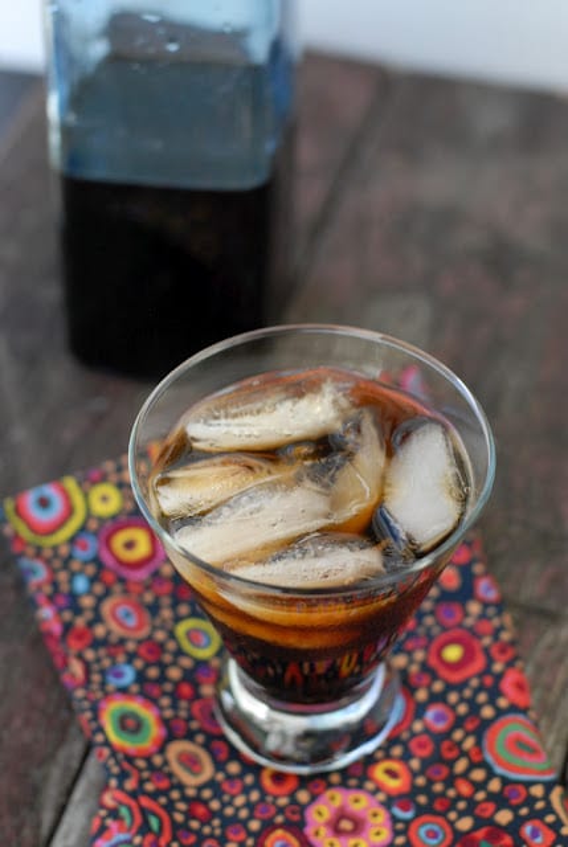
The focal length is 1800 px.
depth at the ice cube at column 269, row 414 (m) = 0.521
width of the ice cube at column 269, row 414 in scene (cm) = 2.0
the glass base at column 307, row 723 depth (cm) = 53.1
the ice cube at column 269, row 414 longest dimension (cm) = 4.8
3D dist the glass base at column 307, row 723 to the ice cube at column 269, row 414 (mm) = 92
